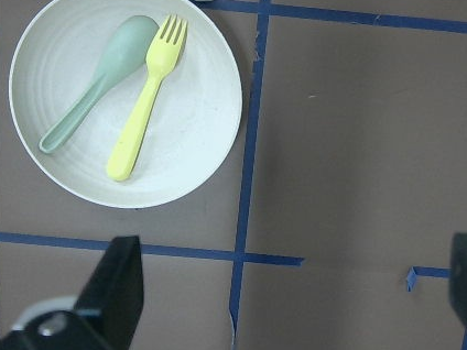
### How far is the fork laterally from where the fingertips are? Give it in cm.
11.9 centimetres left

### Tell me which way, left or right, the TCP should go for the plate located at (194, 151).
Left

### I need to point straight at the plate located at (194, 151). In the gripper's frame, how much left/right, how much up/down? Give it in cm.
7.6 centimetres left, 5.0 centimetres down

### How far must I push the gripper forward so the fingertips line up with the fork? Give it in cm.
29.4 centimetres

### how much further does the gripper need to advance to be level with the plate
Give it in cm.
30.0 centimetres

